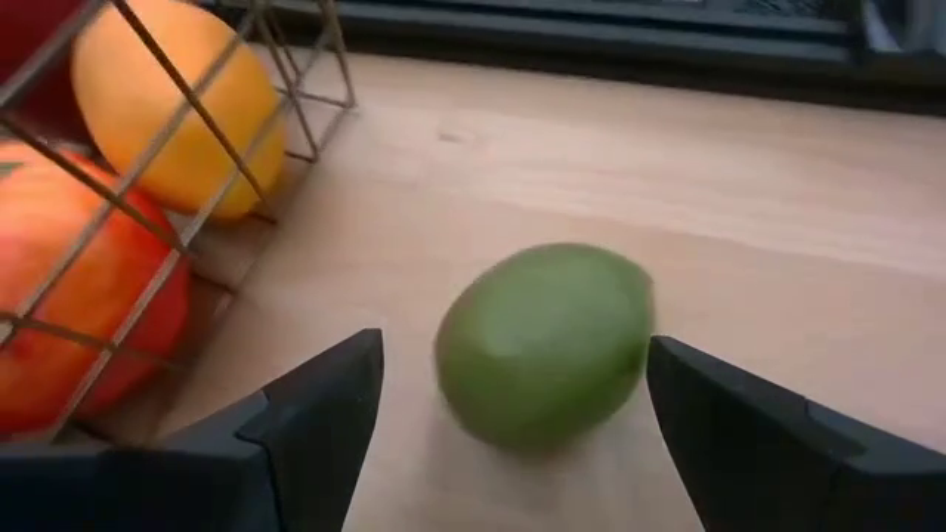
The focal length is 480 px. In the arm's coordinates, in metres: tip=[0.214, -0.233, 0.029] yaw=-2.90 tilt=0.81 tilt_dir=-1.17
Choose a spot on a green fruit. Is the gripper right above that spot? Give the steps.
Green fruit: pixel (546, 345)
Where the gripper would land: (522, 349)
Gap right in the image ≈ 0.005 m
Gap up in the image ≈ 0.001 m
Image right, in the arm's axes = (cos(yaw), sin(yaw)) = (cos(-2.90), sin(-2.90)) = (-0.971, -0.239)
Image up, in the arm's axes = (-sin(yaw), cos(yaw)) = (0.239, -0.971)
Move = gap right · image right + gap up · image up = 0.005 · (-0.971, -0.239) + 0.001 · (0.239, -0.971) = (-0.005, -0.002) m
New position = tip + move = (0.214, -0.233) + (-0.005, -0.002) = (0.209, -0.235) m
Length of the move = √((-0.005)² + (-0.002)²) = 0.005 m
Lined up (within 0.02 m)? 0.005 < 0.02, so yes
